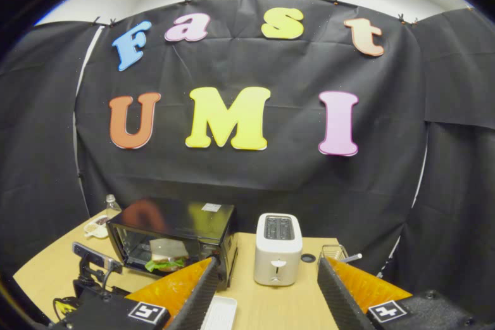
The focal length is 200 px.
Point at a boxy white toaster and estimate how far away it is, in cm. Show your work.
Location: (278, 237)
Edge pixels: (255, 248), (301, 250)
Span in pixels = sqrt((301 - 255)^2 + (250 - 248)^2) = 46 px
Physical span ≈ 11.2 cm
Depth = focal length * physical span / span in pixels = 200 * 11.2 / 46 = 48.7 cm
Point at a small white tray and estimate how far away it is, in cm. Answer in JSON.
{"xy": [216, 325], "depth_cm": 35.1}
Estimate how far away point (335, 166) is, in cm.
77.5
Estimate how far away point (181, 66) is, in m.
0.730
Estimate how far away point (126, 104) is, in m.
0.755
